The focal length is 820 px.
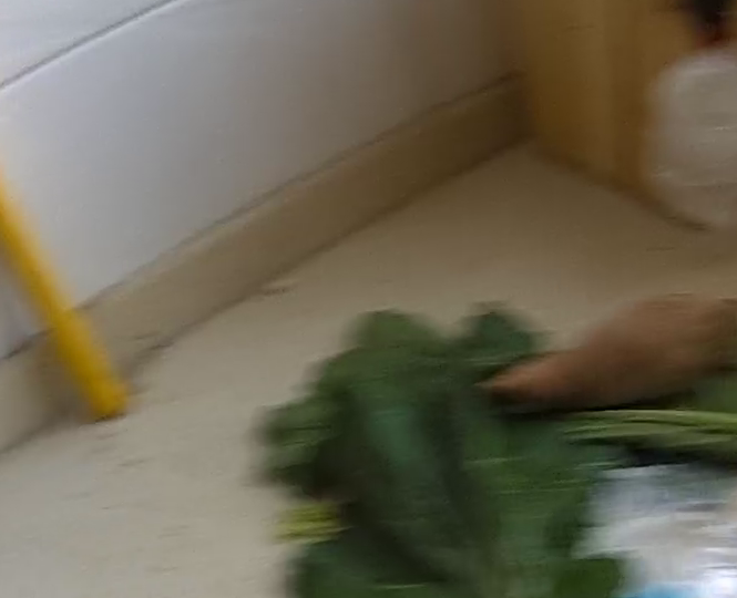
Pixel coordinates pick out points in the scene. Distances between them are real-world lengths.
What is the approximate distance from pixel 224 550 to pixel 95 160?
0.220 meters

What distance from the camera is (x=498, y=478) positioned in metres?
0.248

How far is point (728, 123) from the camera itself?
0.326 m

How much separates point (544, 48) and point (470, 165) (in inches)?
3.97

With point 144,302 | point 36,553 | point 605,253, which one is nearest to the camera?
point 36,553

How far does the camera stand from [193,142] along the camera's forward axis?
43.7 centimetres

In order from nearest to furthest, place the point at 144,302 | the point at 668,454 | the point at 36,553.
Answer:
the point at 668,454, the point at 36,553, the point at 144,302

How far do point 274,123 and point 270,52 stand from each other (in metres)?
0.041

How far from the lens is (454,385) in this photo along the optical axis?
283mm

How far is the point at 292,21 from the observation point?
1.457 feet

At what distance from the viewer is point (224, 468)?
34.0 centimetres

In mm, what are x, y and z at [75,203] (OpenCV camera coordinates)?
(-150, -54, 412)

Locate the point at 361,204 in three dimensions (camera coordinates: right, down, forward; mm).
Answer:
(-4, -56, 487)

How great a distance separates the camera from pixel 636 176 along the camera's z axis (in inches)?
16.21

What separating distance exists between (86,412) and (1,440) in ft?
0.167

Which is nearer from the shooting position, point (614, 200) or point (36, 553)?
point (36, 553)

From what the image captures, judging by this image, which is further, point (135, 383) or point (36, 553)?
point (135, 383)

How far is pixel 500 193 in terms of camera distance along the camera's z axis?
475 mm

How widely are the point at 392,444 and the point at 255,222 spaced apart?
0.213 meters

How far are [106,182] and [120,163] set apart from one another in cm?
1.2

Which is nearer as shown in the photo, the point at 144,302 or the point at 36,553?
the point at 36,553

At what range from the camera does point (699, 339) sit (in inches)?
11.06

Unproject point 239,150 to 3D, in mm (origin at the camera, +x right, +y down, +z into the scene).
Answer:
(-70, -84, 452)
